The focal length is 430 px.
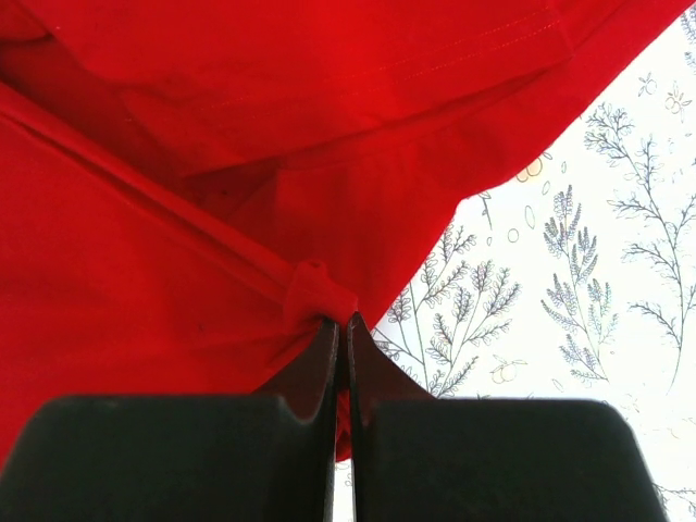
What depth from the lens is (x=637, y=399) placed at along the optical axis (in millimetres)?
229

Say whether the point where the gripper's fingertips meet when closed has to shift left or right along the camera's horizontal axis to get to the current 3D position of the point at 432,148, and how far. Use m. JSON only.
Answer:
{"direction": "right", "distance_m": 0.037}

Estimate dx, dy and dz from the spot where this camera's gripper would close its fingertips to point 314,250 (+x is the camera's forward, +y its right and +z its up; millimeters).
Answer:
(27, -12, 25)

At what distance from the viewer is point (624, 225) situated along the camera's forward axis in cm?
20.4

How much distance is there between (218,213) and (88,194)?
49 millimetres

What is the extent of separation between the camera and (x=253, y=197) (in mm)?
174

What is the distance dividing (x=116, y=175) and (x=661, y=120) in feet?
0.772

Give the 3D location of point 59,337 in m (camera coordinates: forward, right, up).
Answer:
(0.167, -0.114, -0.028)

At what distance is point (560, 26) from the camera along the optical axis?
17.0 centimetres

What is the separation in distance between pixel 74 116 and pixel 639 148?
24.1 cm

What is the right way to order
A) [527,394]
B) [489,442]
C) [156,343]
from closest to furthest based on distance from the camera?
[489,442] < [156,343] < [527,394]

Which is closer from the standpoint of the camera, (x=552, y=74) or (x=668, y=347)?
(x=552, y=74)

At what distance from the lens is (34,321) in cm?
16.5

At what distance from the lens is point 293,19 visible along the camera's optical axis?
0.153 metres

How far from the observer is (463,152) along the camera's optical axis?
180mm

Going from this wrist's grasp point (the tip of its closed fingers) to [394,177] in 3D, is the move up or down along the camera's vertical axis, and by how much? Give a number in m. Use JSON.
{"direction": "up", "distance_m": 0.056}

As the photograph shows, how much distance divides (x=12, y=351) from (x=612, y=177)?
26.7 centimetres

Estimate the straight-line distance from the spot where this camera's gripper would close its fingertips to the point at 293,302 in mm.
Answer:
20

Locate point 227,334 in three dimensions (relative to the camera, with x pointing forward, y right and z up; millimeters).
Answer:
(178, -50, -29)

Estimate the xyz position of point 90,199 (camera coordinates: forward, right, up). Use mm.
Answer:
(164, -100, 26)

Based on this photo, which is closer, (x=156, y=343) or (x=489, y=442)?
(x=489, y=442)

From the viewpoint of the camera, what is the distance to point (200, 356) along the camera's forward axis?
0.179 meters

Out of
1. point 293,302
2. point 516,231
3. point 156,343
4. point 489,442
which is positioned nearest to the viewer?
point 489,442

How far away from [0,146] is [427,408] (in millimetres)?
190

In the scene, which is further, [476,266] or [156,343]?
[476,266]

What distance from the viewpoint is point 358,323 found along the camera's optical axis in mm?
131

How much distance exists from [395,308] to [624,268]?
117 mm
